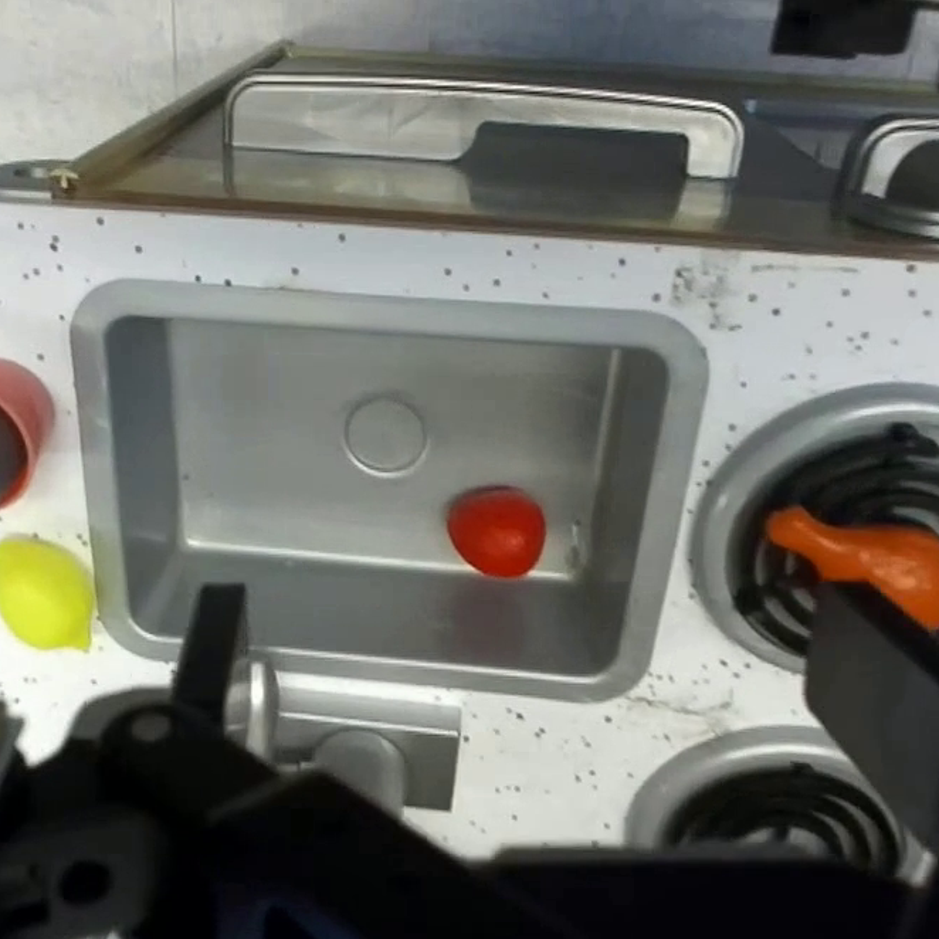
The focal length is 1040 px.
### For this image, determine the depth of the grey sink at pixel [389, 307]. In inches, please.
15.5 in.

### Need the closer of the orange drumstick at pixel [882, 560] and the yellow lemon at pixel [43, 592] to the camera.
The orange drumstick.

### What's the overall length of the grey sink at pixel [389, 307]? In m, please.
0.251 m.

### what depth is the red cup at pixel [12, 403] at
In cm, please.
41.8 cm.

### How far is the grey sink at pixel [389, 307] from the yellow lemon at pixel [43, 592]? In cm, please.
19.8 cm.

